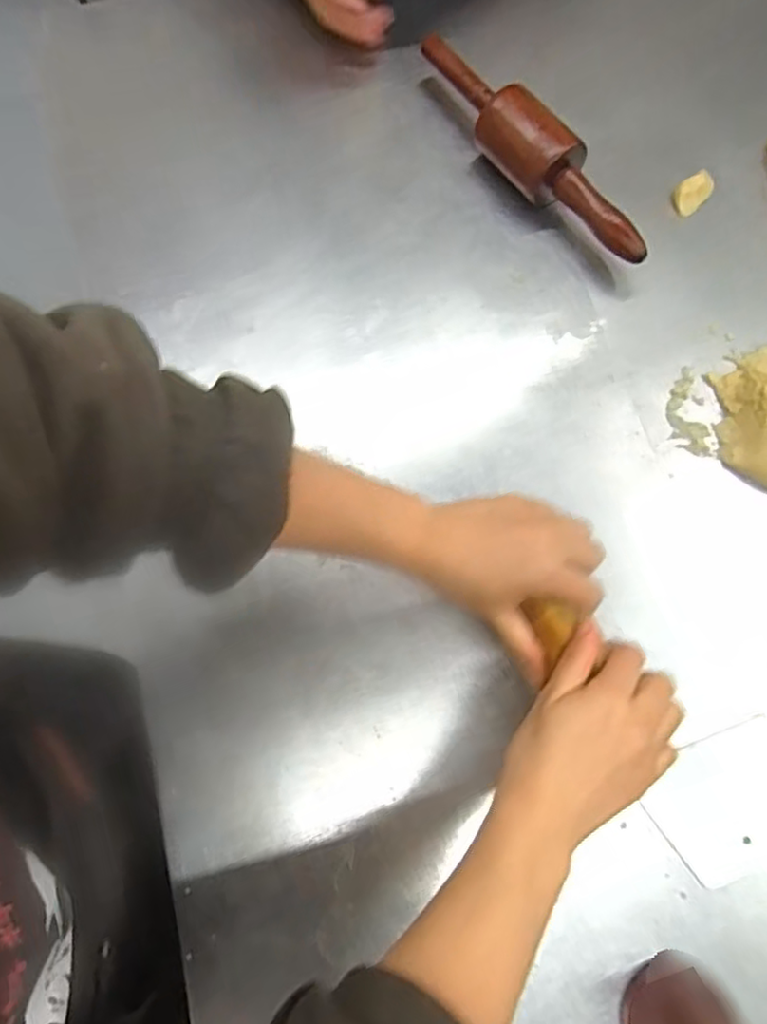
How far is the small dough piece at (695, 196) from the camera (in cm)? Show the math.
Edges: (710, 174), (674, 210)
True span ≈ 4.8 cm
Span in pixels = sqrt((710 - 674)^2 + (210 - 174)^2) = 51 px
Focal length ≈ 630 px
Distance = focal length * true span / span in pixels = 630 * 4.8 / 51 = 59.3 cm
